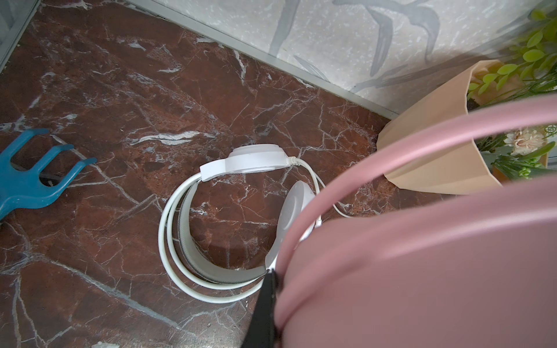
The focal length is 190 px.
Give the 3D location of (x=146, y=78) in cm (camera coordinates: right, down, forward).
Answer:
(-21.3, -14.4, 31.7)

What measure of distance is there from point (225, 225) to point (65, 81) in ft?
0.999

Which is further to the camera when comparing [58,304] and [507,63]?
[507,63]

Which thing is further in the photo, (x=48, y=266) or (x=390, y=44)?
(x=390, y=44)

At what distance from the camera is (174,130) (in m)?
0.319

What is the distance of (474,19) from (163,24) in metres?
0.492

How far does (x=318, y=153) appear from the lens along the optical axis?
0.397 meters

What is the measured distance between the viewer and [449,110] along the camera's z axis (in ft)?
0.930

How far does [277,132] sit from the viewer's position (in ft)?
1.229

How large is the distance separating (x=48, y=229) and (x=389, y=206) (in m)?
0.576

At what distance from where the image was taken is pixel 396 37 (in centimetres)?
33.4

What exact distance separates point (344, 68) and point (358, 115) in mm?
98

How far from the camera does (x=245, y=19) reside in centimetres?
35.8

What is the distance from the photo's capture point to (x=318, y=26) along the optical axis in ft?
1.124

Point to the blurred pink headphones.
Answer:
(422, 271)

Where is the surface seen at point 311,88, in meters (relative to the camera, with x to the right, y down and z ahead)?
(0.071, -0.167, 0.414)

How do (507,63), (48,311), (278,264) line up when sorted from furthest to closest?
(507,63)
(48,311)
(278,264)

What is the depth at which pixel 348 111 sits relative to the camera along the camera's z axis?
1.427ft
